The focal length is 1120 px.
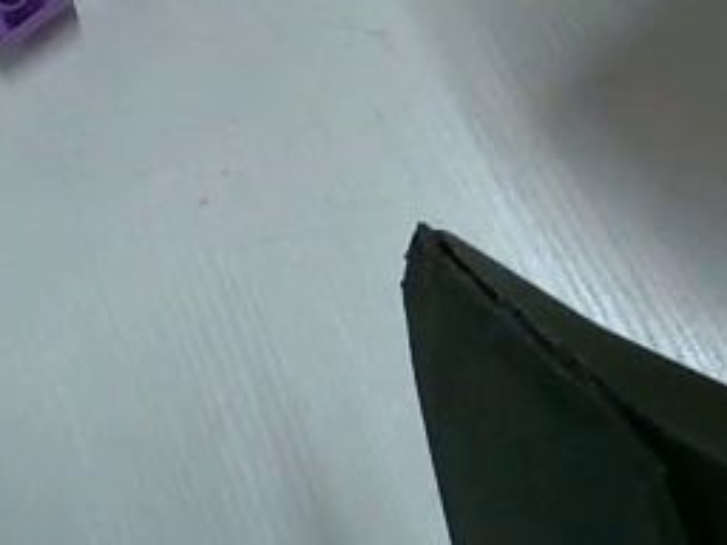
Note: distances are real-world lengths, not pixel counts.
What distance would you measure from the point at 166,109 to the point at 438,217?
97 mm

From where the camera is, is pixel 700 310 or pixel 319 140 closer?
pixel 700 310

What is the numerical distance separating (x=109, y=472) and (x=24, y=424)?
0.107ft

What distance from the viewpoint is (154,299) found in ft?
1.157

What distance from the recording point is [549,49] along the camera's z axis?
35.4 centimetres

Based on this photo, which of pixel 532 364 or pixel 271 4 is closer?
pixel 532 364

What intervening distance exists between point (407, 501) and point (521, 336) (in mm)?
226

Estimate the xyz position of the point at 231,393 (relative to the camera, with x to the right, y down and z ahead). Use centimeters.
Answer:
(-4.1, 3.6, 34.4)

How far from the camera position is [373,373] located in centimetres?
34.0

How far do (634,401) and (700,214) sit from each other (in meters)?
0.254

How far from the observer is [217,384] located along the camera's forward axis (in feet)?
1.131

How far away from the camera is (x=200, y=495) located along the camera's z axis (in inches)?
13.33

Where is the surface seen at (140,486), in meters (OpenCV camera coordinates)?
(-0.068, 0.065, 0.341)

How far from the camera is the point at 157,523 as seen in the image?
0.338 metres

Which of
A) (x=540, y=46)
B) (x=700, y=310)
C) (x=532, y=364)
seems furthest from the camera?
(x=540, y=46)

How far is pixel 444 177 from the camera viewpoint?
0.349 m

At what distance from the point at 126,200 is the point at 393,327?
0.315 feet

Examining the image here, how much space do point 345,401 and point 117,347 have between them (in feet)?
0.241

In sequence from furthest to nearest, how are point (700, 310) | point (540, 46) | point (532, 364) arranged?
point (540, 46), point (700, 310), point (532, 364)

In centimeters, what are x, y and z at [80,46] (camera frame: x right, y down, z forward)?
(-9.8, -7.9, 37.5)

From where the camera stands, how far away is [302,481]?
336mm

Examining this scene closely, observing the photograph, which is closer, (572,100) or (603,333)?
(603,333)

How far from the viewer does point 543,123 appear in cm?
34.9
